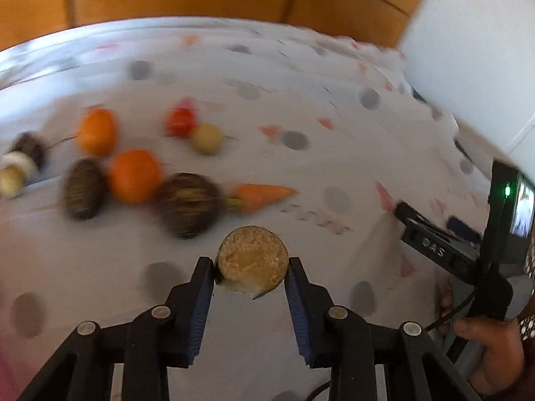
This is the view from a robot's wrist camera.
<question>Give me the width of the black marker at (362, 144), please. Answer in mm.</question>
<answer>no black marker in view</answer>
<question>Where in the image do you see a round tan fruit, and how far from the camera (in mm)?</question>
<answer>(253, 261), 105 mm</answer>
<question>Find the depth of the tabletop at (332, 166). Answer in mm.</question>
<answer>246 mm</answer>
